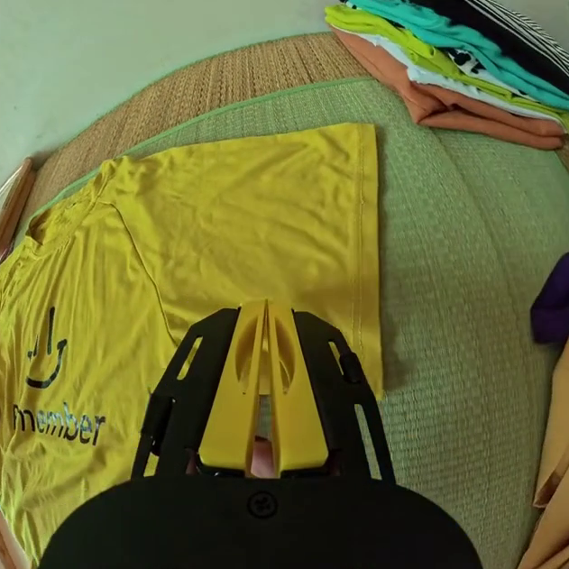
The surface at [114, 398] vs the surface at [317, 457], which is nearer the lens?
=> surface at [317, 457]
Hey, which is nearer the camera, the surface at [458, 444] or the surface at [416, 132]?
=> surface at [458, 444]
I wonder if the surface at [87, 184] is further away from the camera than the surface at [138, 181]. True or false?
=> true
Quick one: depth of the surface at [261, 191] in inches? Number only.
=> 10.6
